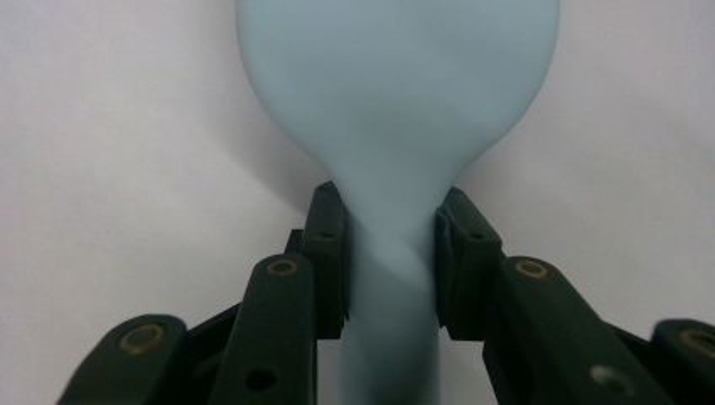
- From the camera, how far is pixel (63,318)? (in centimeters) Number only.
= 10.5
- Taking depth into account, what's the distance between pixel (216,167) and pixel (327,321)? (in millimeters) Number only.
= 60
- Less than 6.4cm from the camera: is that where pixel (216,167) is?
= no
